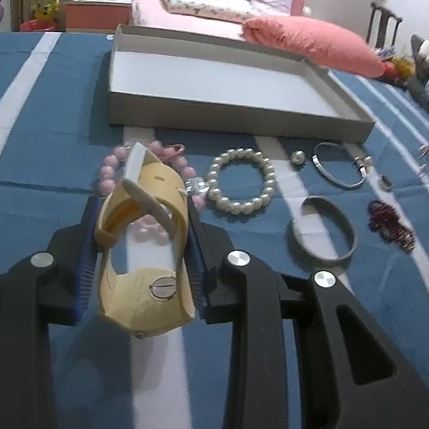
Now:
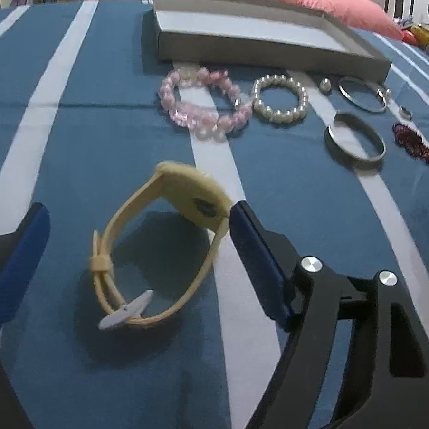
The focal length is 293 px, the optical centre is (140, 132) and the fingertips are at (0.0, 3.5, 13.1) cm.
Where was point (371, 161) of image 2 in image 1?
[339, 260]
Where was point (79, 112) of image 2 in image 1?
[10, 193]
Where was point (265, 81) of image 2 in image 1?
[228, 155]
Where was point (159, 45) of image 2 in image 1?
[109, 107]
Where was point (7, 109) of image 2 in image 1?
out of view
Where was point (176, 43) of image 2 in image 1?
[128, 107]
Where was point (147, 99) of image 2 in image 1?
[86, 180]
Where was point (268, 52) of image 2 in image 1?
[235, 117]
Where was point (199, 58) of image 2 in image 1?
[154, 123]
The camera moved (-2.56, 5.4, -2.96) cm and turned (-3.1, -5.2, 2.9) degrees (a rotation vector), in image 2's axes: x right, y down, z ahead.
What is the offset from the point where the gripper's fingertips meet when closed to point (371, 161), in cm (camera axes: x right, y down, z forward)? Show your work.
In image 1: (339, 260)
Lens distortion: too large to triangulate
Estimated depth: about 18.1 cm
Right of the camera: about 18.7 cm
Down from the camera: about 2.3 cm
From the fingertips = (right, down, depth) - fingertips = (18.7, 2.3, 18.1) - (0.0, 3.5, 13.1) = (18.7, -1.2, 5.0) cm
Between the fingers? no
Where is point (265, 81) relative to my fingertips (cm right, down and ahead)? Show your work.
In image 1: (228, 155)
Lens distortion: too large to triangulate
Estimated depth: about 26.7 cm
Right of the camera: about 12.3 cm
Down from the camera: about -5.1 cm
From the fingertips = (right, down, depth) - fingertips = (12.3, -5.1, 26.7) - (0.0, 3.5, 13.1) = (12.3, -8.6, 13.6) cm
Between the fingers? no
